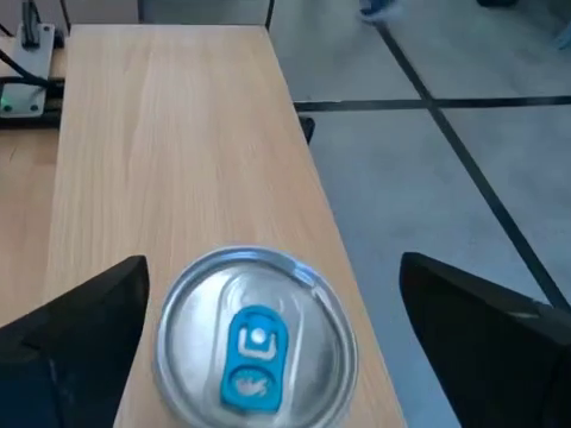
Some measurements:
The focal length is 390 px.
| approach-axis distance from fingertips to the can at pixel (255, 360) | 74 mm. |
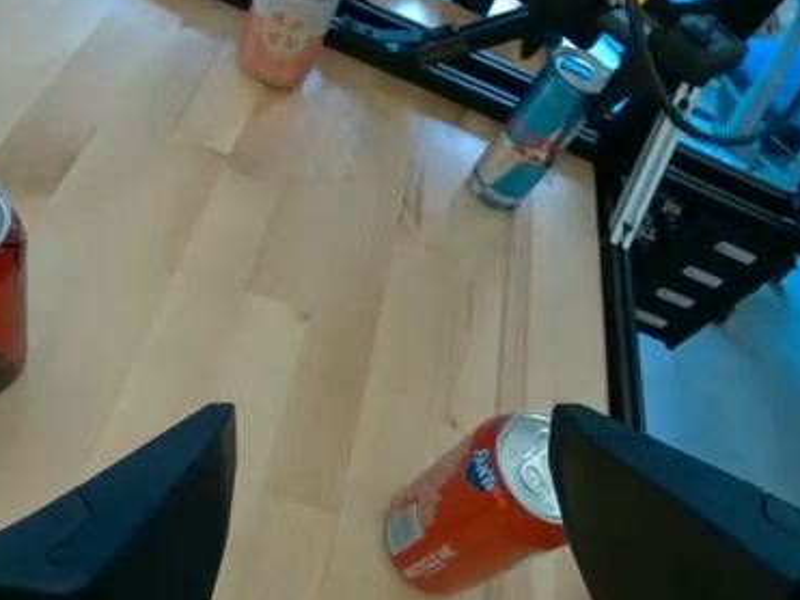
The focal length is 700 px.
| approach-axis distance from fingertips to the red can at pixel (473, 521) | 173 mm. |
